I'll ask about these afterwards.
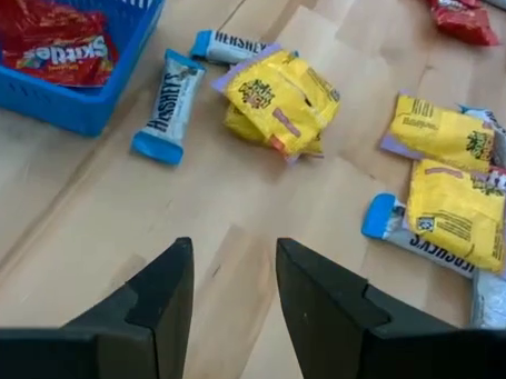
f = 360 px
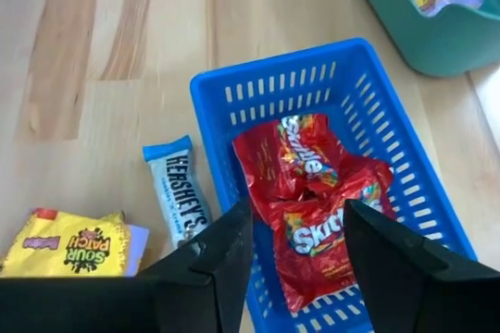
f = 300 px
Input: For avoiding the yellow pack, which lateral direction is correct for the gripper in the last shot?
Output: right
